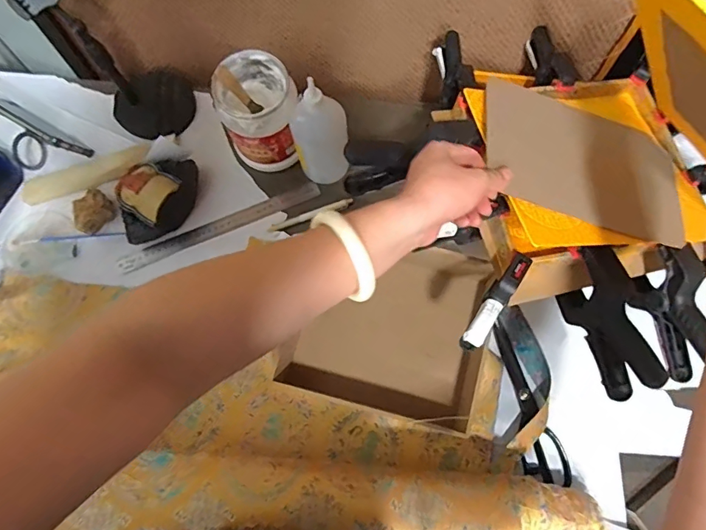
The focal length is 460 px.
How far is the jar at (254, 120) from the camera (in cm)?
66.5
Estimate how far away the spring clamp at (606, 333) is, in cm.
47.7
